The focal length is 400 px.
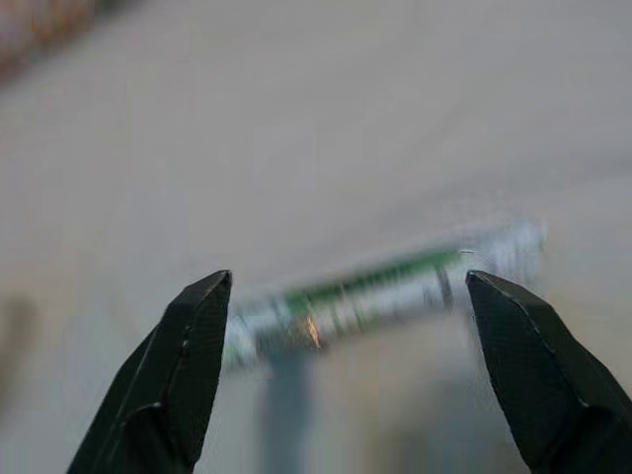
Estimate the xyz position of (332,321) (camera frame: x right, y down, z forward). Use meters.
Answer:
(0.006, 0.035, 0.153)

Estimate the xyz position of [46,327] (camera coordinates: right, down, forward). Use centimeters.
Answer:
(-15.2, 5.4, 22.3)

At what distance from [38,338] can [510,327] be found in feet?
0.789

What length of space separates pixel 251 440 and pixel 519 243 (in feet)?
0.404

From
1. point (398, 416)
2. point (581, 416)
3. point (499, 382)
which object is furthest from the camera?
point (398, 416)

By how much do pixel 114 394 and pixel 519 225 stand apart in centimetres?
15.2

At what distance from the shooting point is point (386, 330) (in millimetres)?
152

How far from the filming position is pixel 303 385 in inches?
5.89

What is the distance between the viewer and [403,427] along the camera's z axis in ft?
0.404

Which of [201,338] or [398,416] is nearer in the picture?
[201,338]

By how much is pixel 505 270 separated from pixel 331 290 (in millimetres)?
67

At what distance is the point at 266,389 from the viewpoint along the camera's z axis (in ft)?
0.492

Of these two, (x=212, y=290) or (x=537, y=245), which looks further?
(x=537, y=245)

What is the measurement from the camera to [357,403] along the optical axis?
0.442 ft

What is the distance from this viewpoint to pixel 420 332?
0.483 feet

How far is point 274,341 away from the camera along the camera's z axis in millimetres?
163

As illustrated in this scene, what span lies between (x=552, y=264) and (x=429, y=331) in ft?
0.165

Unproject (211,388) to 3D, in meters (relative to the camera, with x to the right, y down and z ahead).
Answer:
(-0.023, 0.035, 0.088)

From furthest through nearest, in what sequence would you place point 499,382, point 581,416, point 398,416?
point 398,416 > point 499,382 > point 581,416

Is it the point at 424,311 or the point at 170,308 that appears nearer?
the point at 170,308

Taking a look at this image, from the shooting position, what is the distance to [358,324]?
14.9 centimetres

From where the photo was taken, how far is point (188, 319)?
80mm
